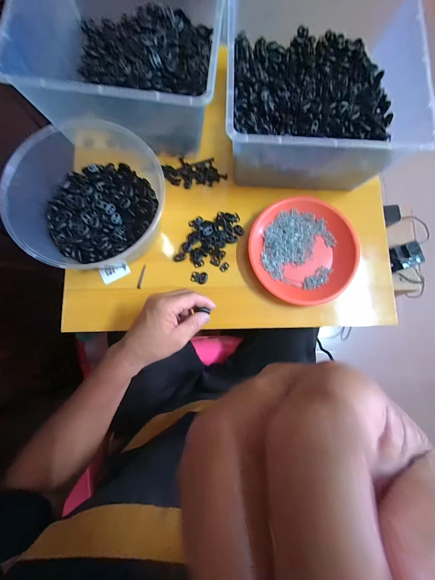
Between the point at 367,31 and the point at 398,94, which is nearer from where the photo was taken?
the point at 398,94

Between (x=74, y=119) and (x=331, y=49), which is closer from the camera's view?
(x=74, y=119)

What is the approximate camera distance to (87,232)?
0.402m

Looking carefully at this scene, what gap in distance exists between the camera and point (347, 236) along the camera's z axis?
16.67 inches

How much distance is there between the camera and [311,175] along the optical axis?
0.437 m

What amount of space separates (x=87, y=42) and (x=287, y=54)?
0.390 metres

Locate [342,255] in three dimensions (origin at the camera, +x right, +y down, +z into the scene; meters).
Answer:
(0.224, -0.062, 0.427)

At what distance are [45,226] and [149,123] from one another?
0.846 ft

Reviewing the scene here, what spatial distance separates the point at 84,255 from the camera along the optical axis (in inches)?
15.44

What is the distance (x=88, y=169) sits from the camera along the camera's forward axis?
420 millimetres

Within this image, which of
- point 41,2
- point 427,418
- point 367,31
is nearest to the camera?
point 41,2

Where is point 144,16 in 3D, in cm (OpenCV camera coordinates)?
(-13.5, -51.0, 44.2)

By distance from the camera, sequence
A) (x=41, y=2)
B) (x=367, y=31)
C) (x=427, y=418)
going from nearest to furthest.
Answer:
1. (x=41, y=2)
2. (x=367, y=31)
3. (x=427, y=418)

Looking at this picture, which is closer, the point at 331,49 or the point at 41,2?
the point at 41,2

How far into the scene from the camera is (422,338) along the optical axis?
1043mm

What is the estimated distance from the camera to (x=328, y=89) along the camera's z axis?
0.440m

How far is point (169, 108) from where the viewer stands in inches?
16.44

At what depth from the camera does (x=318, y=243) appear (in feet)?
1.454

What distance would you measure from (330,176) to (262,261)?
202 mm

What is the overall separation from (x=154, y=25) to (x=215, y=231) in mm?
397

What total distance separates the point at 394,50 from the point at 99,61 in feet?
1.746

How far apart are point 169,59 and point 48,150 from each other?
271 mm

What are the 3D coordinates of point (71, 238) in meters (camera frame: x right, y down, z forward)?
(-0.246, -0.086, 0.399)
